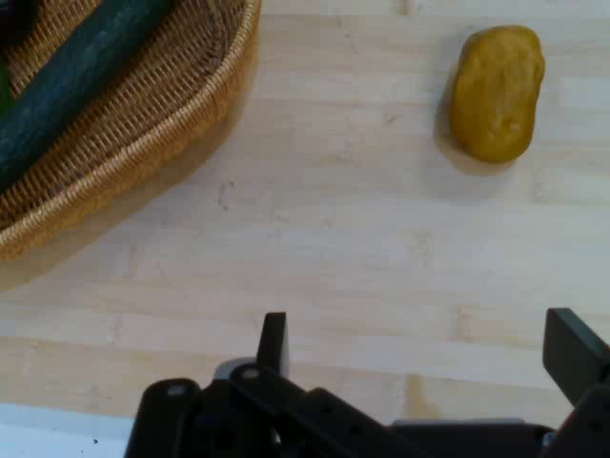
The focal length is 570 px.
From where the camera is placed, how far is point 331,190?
0.419m

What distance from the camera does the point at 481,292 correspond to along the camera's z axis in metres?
0.387

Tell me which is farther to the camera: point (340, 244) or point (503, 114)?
point (340, 244)

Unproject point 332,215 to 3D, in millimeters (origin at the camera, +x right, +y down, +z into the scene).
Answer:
(19, -10, 414)

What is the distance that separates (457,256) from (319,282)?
96mm

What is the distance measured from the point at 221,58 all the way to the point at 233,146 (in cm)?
7.0

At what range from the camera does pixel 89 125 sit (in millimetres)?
442

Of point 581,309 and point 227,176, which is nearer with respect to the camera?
point 581,309

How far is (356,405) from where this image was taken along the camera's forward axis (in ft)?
1.243

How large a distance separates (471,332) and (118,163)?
252 millimetres

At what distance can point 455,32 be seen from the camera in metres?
0.440

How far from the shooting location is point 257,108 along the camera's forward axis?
1.457ft

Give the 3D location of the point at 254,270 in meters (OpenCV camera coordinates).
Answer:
(-0.037, 0.030, 0.410)

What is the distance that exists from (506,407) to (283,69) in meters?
0.290

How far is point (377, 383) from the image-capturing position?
1.246 feet

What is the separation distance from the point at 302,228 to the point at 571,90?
21.6 centimetres

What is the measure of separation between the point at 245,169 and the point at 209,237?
5.8 cm

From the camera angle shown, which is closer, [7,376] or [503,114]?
[503,114]

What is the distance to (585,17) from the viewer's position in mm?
431

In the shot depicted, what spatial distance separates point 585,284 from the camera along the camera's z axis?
0.380 m

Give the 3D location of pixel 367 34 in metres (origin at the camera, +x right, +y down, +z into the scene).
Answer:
(0.048, -0.150, 0.449)
